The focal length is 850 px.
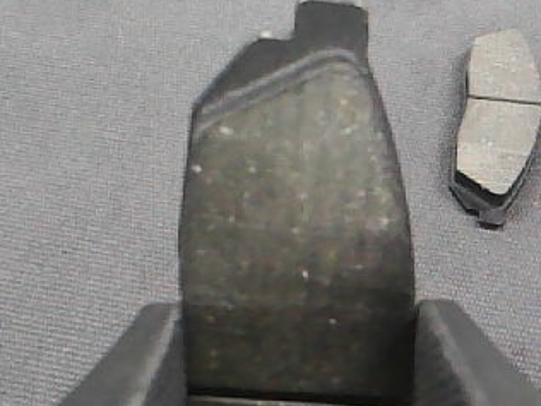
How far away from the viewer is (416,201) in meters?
0.366

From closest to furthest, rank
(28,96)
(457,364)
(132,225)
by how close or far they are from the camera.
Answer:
(457,364) < (132,225) < (28,96)

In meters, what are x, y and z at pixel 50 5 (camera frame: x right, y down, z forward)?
(-0.117, -0.105, 0.452)

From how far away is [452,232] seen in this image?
1.167ft

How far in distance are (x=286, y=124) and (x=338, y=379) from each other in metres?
0.038

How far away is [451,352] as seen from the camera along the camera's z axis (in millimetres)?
104

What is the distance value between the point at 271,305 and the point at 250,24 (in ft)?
1.088

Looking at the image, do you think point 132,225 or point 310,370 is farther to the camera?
point 132,225

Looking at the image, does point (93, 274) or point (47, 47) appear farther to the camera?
point (47, 47)

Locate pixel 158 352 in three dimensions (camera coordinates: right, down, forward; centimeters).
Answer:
(-1.3, 1.7, 10.0)

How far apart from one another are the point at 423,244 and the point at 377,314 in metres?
0.237

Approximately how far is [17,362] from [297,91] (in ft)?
0.818

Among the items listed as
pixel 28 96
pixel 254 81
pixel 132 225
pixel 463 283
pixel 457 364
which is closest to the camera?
pixel 457 364

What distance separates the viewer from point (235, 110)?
0.393 feet

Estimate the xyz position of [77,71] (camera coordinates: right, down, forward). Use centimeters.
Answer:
(-9.6, -6.6, 42.2)

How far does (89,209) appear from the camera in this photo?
37.3cm

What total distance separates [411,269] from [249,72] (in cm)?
3.7

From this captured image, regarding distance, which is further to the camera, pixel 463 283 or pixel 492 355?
pixel 463 283

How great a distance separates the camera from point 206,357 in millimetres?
124

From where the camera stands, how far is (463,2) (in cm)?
43.8

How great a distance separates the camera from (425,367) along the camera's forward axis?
0.369 feet

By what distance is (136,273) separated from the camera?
353mm
